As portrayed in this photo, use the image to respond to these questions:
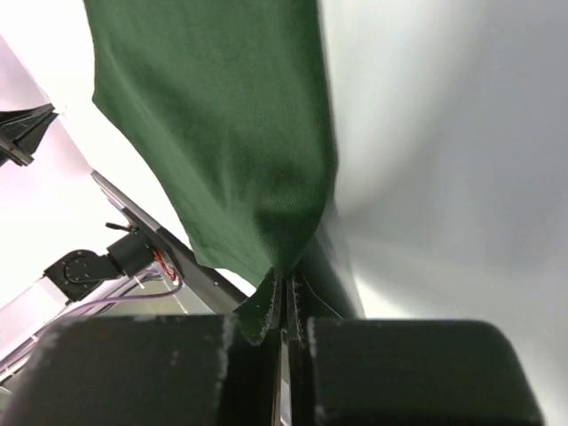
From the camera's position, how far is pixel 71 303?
1.657 feet

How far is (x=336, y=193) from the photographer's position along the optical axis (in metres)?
0.14

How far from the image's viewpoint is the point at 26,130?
50.7cm

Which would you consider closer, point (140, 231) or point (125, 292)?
point (140, 231)

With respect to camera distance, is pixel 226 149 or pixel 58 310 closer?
pixel 226 149

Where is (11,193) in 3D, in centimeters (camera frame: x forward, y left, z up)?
(67.2, 55.6, 5.0)

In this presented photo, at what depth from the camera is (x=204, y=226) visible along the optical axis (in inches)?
11.09

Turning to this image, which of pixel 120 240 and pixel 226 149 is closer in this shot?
pixel 226 149

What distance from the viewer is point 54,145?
690 millimetres

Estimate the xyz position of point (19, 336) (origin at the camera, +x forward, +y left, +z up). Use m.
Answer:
(0.474, 0.380, -0.168)

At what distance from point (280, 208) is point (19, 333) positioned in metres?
0.53

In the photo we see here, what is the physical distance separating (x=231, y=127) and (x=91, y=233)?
80.0 centimetres

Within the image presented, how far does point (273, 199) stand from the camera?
141mm

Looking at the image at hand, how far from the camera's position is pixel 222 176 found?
0.546 ft

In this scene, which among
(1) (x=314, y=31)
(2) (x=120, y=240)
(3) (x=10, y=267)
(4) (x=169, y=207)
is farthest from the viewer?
(3) (x=10, y=267)

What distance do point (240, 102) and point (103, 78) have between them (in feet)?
0.50

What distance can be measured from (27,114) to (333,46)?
1.980 ft

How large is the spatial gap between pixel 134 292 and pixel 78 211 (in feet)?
0.74

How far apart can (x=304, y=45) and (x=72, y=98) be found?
456 mm

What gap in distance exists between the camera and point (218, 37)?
0.386 ft

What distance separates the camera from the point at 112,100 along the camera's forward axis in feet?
0.77

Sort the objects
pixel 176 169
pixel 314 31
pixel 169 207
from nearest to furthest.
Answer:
pixel 314 31, pixel 176 169, pixel 169 207

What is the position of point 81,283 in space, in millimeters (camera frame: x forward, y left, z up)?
(507, 314, -99)
